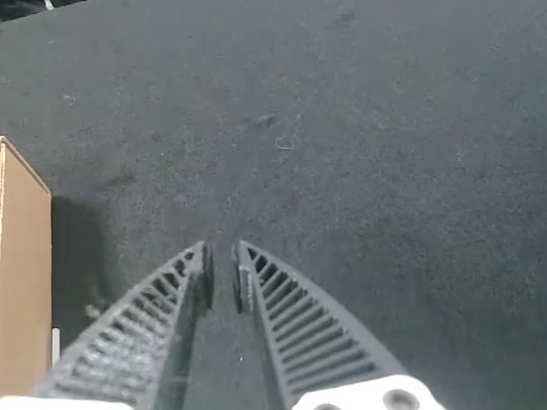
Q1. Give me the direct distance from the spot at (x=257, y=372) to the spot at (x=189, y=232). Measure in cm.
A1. Around 8.0 centimetres

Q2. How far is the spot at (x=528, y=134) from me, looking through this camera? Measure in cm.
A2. Around 25.6 centimetres

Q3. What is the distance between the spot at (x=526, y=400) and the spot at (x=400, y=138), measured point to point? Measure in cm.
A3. Around 14.0 centimetres

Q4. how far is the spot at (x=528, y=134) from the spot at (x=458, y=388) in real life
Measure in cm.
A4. Around 14.4 centimetres

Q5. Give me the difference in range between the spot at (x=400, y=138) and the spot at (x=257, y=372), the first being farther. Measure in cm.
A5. Around 6.0 centimetres

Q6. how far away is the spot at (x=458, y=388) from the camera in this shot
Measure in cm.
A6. Around 19.3 centimetres

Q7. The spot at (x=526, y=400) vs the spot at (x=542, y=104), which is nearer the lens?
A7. The spot at (x=526, y=400)

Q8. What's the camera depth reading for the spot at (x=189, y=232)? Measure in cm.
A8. Around 24.3 centimetres

